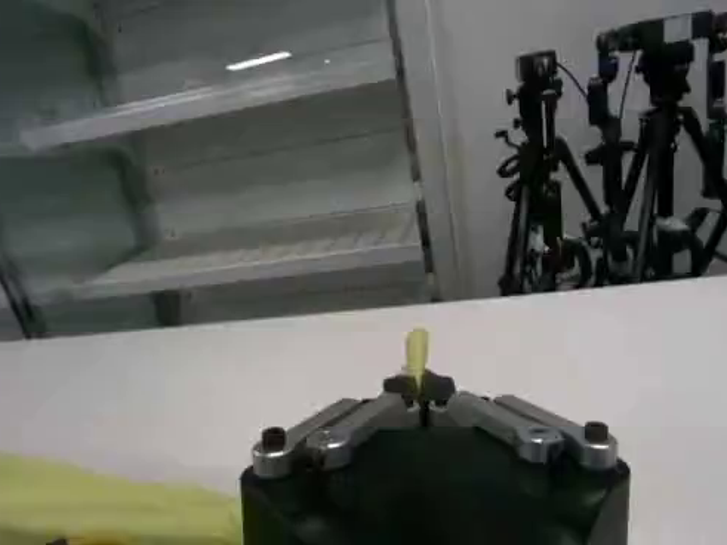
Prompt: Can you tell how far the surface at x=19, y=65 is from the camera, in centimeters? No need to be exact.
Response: 125

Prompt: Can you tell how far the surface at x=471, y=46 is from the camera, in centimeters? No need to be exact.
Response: 140

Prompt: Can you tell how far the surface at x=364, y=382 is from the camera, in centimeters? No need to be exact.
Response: 44

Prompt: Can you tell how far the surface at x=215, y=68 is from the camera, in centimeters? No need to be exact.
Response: 143

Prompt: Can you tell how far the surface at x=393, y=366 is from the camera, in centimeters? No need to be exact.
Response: 46

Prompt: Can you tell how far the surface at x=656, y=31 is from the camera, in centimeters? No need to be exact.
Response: 93

